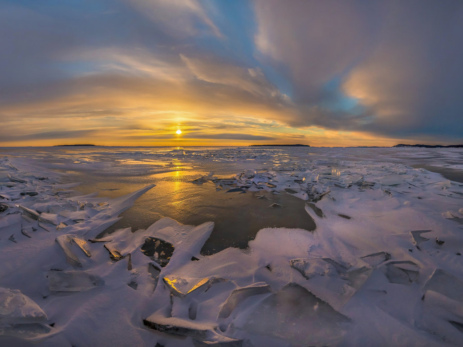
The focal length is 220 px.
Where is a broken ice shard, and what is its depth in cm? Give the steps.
Pixel: (296, 318)
Opposite edges: (237, 318), (347, 322)
Size in pixels = sqrt((347 - 237)**2 + (322 - 318)**2) = 110 px
True size ~ 59.6 cm
Depth = focal length * true size / size in pixels = 220 * 59.6 / 110 = 119.2 cm
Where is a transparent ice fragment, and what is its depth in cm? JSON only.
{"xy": [19, 330], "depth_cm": 109.2}
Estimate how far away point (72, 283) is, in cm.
141.0
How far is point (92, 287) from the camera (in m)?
1.414
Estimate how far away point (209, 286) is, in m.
1.436
